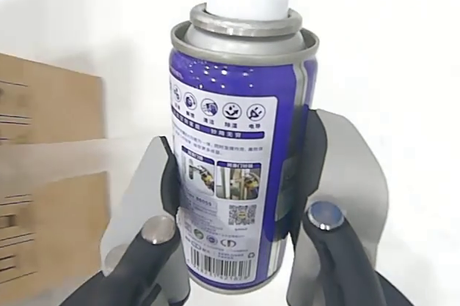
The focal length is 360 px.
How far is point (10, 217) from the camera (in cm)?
32.6
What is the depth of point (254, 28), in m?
0.088
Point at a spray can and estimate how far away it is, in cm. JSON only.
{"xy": [241, 66], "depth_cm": 8.8}
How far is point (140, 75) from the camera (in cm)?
43.5
